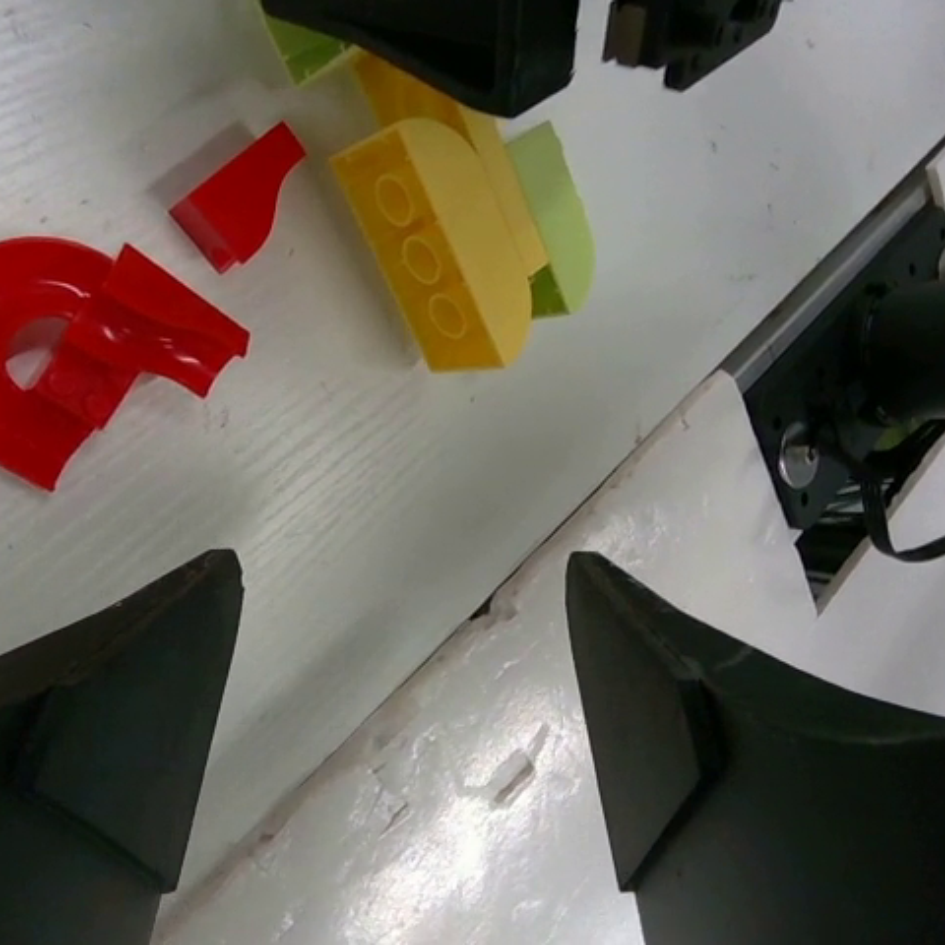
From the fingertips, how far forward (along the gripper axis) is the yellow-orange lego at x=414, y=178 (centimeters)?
Depth-wise, along the approach, the yellow-orange lego at x=414, y=178 lies in front of the fingers by 8.5 centimeters.

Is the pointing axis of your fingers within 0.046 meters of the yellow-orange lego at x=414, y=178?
Yes

